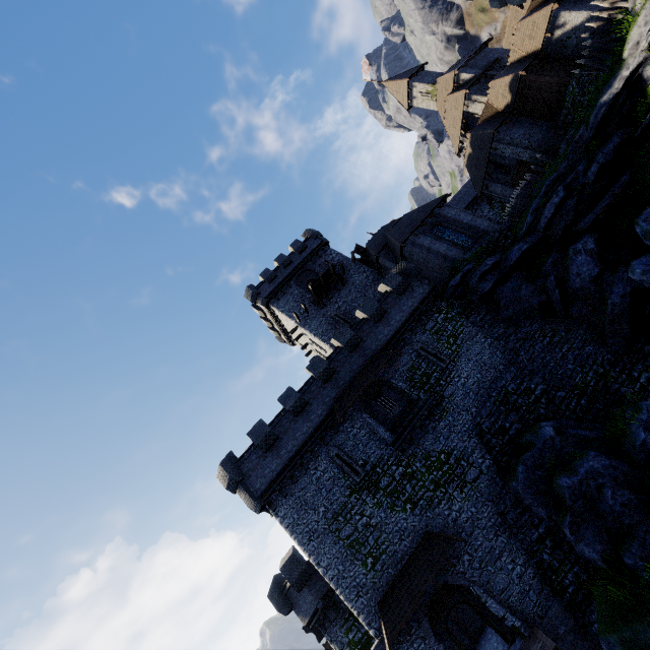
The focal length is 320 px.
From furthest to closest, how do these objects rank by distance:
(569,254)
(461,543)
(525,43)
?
(525,43), (569,254), (461,543)

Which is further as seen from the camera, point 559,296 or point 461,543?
point 559,296

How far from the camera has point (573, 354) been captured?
2003cm

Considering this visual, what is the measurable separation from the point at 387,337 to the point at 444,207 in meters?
13.9

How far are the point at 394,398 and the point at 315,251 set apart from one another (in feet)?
69.8

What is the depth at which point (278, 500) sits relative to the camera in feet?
66.7

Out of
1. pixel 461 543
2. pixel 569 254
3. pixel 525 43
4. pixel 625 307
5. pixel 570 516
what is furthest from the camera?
pixel 525 43

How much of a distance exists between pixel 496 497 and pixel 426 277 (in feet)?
50.3

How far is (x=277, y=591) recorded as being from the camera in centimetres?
2314

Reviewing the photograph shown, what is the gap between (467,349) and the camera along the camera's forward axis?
73.5 feet

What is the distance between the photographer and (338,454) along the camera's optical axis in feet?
68.2

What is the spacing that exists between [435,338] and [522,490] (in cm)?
1040

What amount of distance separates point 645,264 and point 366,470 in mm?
18179

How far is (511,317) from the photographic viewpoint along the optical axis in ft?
73.5

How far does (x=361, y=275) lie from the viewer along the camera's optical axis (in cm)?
3481

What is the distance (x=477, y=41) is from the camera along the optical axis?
76.2 m

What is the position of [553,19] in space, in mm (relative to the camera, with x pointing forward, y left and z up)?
(25031, -17561, 23506)

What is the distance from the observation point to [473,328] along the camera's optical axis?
23062 millimetres

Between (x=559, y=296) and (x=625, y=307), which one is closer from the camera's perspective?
(x=625, y=307)

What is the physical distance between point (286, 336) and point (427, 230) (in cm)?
2166

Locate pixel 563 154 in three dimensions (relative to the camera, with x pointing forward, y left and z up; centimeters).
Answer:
(2166, -1587, 1134)

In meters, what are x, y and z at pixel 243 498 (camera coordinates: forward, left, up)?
(20.73, 5.22, -11.05)

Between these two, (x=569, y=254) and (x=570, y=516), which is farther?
(x=569, y=254)
